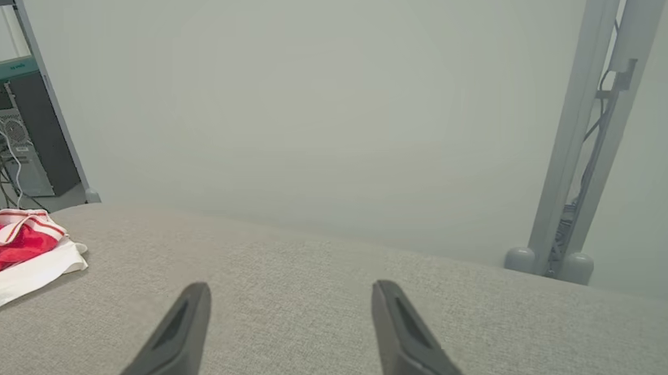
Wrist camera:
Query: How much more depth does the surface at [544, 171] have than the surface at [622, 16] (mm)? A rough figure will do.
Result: 84 mm.
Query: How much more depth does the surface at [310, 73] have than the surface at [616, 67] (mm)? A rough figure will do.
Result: 121 mm.
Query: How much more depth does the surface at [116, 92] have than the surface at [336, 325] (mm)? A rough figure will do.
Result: 496 mm.
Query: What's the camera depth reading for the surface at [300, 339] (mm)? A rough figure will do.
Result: 277 mm.
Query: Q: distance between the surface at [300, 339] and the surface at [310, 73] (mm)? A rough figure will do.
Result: 466 mm.
